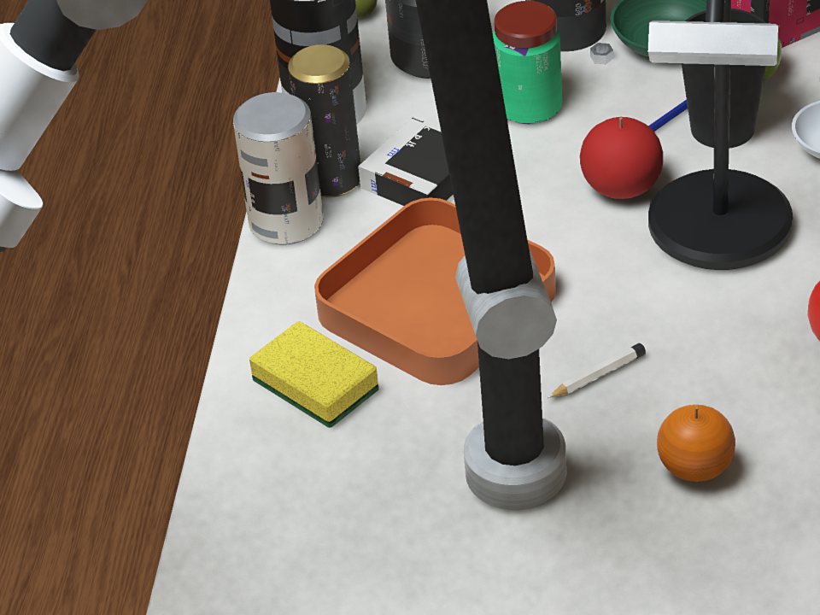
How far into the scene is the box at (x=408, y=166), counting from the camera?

215cm

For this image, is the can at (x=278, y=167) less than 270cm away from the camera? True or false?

true

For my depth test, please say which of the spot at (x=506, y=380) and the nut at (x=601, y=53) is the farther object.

the nut at (x=601, y=53)

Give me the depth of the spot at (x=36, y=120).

158cm

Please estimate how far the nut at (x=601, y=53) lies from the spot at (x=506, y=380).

57cm

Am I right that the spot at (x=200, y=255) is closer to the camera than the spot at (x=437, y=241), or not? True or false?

false

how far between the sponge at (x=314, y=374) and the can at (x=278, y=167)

20cm

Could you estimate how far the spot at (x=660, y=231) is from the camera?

208cm

